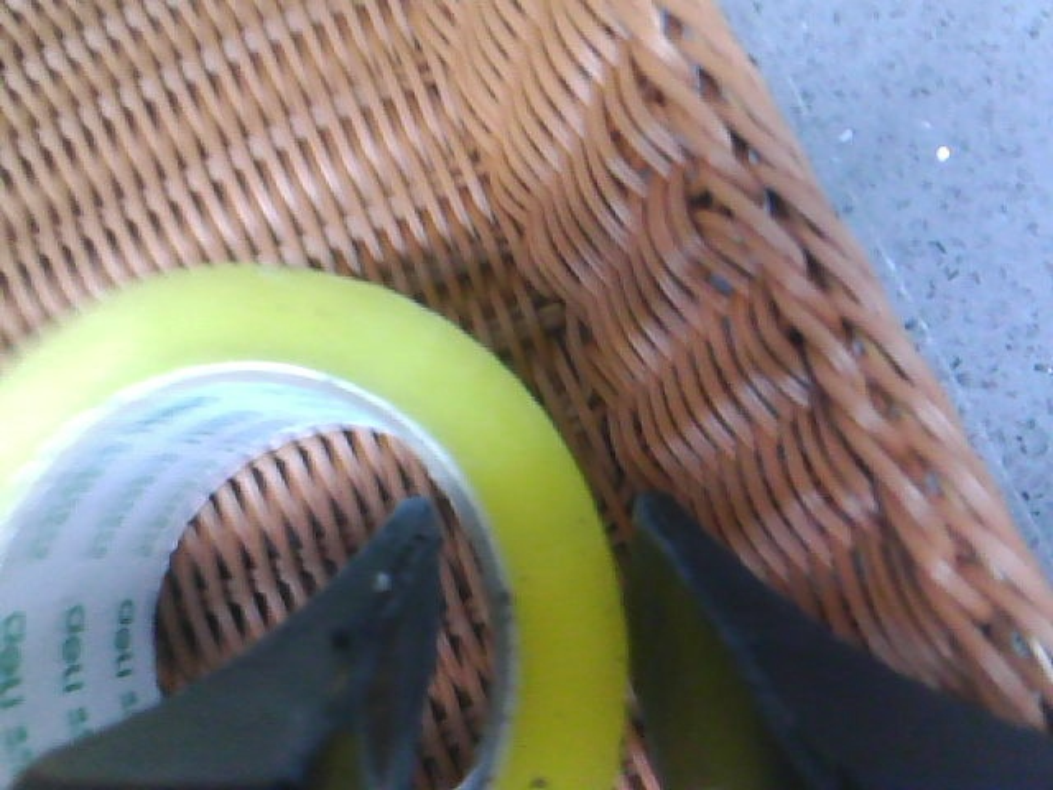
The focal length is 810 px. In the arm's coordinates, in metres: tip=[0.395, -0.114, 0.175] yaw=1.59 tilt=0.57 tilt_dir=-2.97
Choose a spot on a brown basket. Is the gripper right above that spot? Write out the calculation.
Brown basket: pixel (576, 173)
Spot straight below the gripper: (524, 592)
Offset right in the picture: about 0.006 m
Offset up in the picture: about 0.075 m
Picture right, in the arm's axes = (cos(yaw), sin(yaw)) = (cos(1.59), sin(1.59)) = (-0.019, 1.000)
Picture up, in the arm's axes = (-sin(yaw), cos(yaw)) = (-1.000, -0.019)
Move = offset right * picture right + offset up * picture up = 0.006 * (-0.019, 1.000) + 0.075 * (-1.000, -0.019) = (-0.075, 0.005) m
Goal = tip + move = (0.395, -0.114) + (-0.075, 0.005) = (0.320, -0.109) m
Distance to move = sqrt((-0.075)^2 + 0.005^2) = 0.075 m
Lined up (within 0.02 m)? 0.075 >= 0.02, so no
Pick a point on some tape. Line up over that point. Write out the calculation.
Tape: pixel (199, 369)
Spot straight below the gripper: (524, 592)
Offset right in the picture: about -0.048 m
Offset up in the picture: about 0.030 m
Picture right, in the arm's axes = (cos(yaw), sin(yaw)) = (cos(1.59), sin(1.59)) = (-0.019, 1.000)
Picture up, in the arm's axes = (-sin(yaw), cos(yaw)) = (-1.000, -0.019)
Move = offset right * picture right + offset up * picture up = -0.048 * (-0.019, 1.000) + 0.030 * (-1.000, -0.019) = (-0.029, -0.049) m
Goal = tip + move = (0.395, -0.114) + (-0.029, -0.049) = (0.366, -0.163) m
Distance to move = sqrt((-0.029)^2 + (-0.049)^2) = 0.057 m
Lined up to begin with (within 0.02 m)? 0.057 >= 0.02, so no
